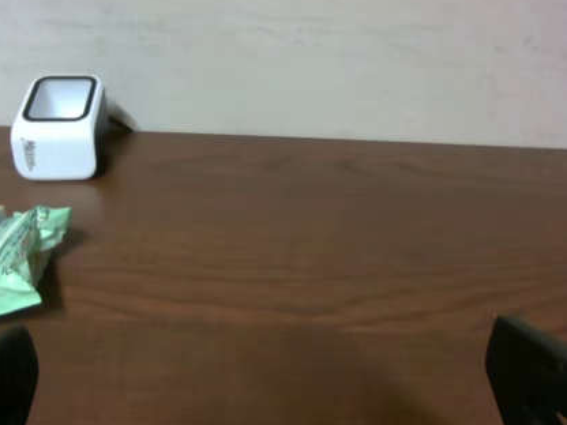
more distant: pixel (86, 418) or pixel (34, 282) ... Pixel (34, 282).
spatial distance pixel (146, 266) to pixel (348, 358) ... 17.7 cm.
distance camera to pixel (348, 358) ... 29.7 cm.
